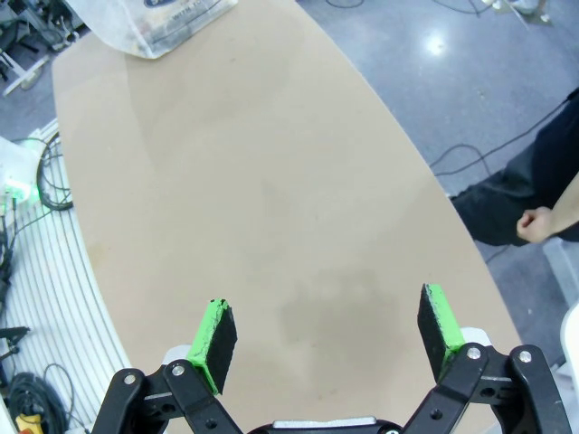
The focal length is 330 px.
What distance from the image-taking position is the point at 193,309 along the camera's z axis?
0.403m

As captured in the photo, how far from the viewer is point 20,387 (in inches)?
19.51
